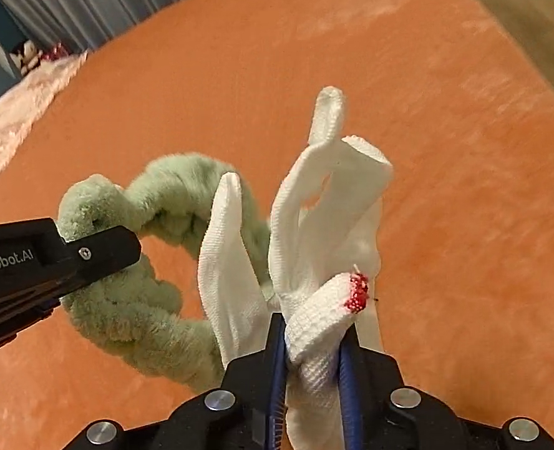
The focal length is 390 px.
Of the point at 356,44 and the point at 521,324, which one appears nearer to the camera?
the point at 521,324

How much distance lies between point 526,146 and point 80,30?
234.2 cm

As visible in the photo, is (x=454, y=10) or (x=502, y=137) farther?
(x=454, y=10)

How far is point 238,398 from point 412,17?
58.2 cm

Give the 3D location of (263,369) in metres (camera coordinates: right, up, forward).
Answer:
(-0.004, -0.035, 0.091)

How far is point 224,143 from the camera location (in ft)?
1.604

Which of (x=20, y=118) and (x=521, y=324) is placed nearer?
(x=521, y=324)

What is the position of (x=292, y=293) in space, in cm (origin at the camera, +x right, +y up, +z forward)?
(0.5, -2.1, 11.9)

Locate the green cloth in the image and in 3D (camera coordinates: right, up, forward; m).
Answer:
(135, 310), at (-0.061, -0.036, 0.155)

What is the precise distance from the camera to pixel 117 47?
1286 millimetres

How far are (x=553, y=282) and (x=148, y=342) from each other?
250 millimetres

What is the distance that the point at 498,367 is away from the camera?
0.659ft

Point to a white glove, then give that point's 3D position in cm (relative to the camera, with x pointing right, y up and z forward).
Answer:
(315,216), at (1.2, 0.3, 12.1)

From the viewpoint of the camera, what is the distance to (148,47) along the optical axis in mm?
1022

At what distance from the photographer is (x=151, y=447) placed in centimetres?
6.9

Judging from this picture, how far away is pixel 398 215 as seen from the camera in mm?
306

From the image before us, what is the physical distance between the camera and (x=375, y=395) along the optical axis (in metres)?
0.081

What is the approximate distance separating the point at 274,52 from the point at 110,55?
37.81 inches

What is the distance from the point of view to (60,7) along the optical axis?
171.4 cm
